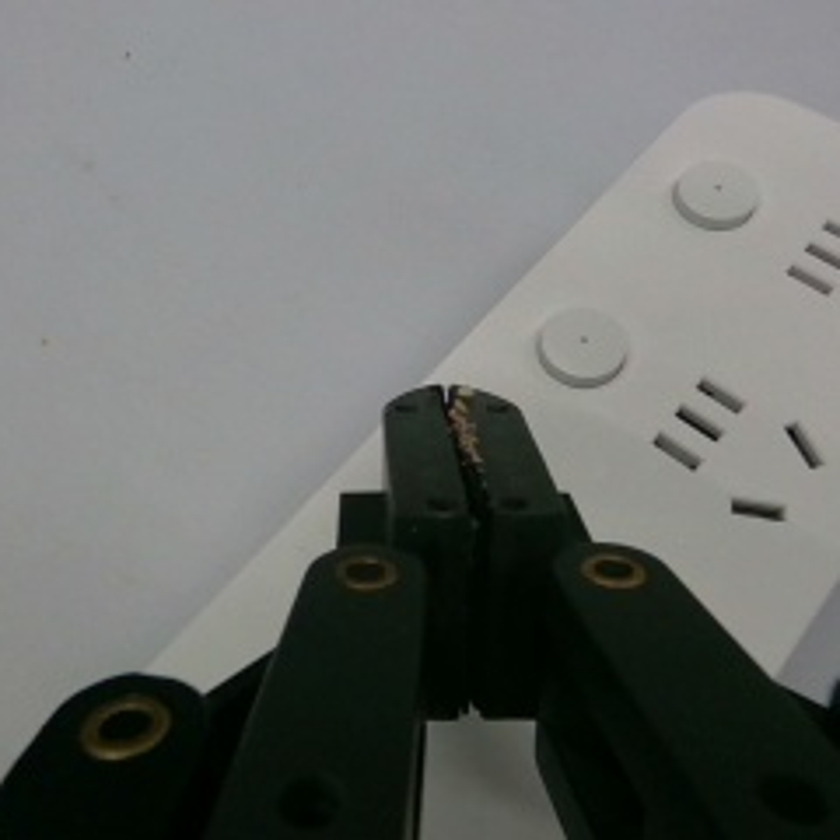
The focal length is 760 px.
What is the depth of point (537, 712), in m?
0.08
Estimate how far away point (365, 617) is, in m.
0.07
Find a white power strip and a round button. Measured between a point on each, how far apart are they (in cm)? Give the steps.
White power strip: at (729, 348), depth ≈ 12.8 cm
Round button: at (715, 187), depth ≈ 14.1 cm
Gap across the image ≈ 3.2 cm
Depth gap = 14.1 - 12.8 = 1.3 cm
Straight-line distance = √(gap across the image² + depth gap²) = √(3.2² + 1.3²) = 3.5 cm
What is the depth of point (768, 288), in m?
0.13
